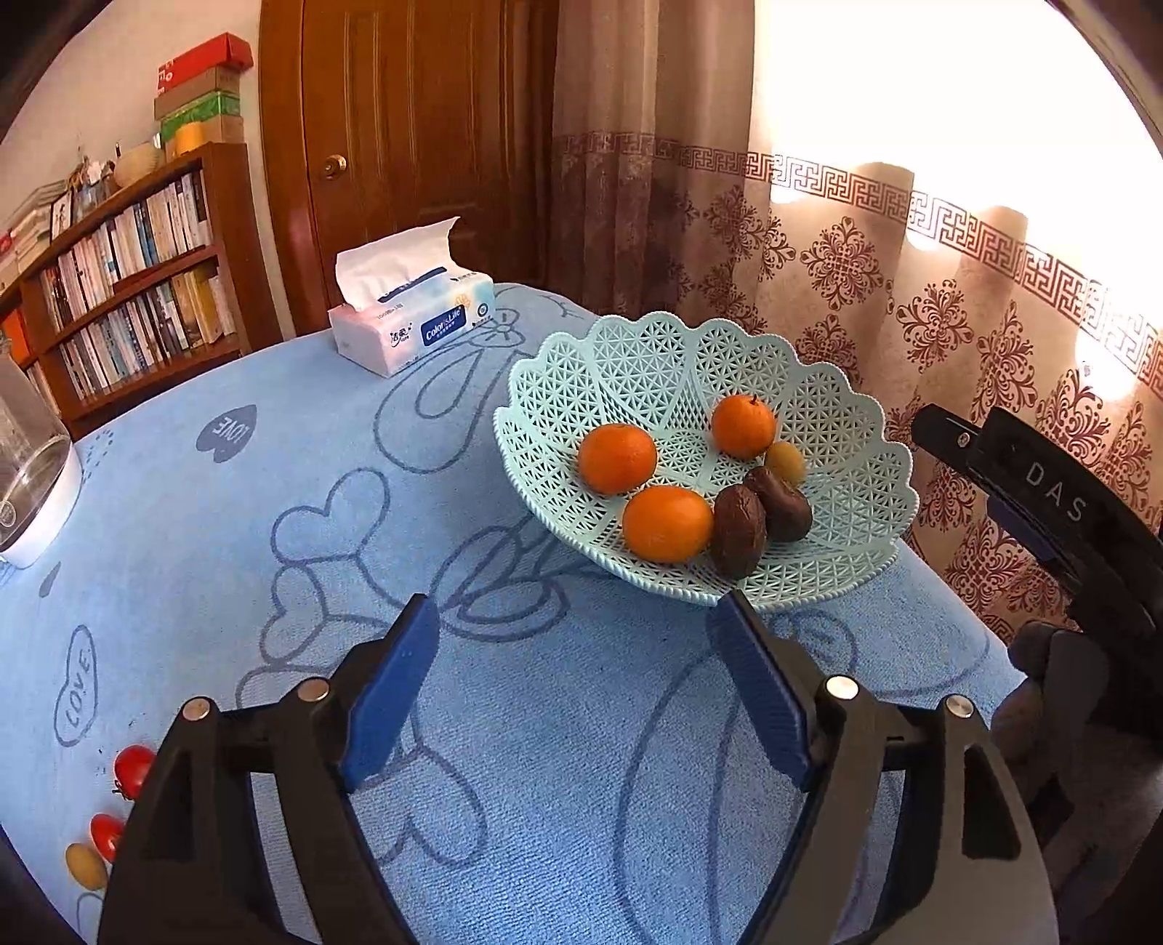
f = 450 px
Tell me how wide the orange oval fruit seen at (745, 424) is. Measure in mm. 39
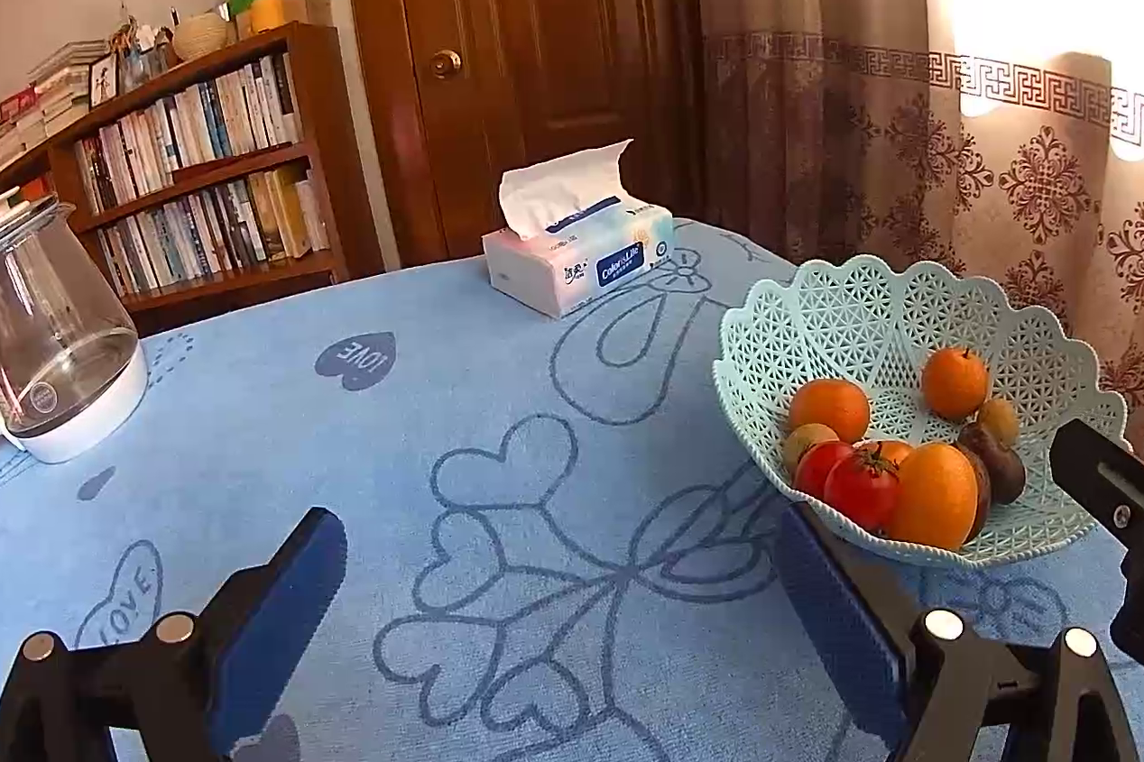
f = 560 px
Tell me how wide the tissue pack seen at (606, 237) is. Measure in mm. 129
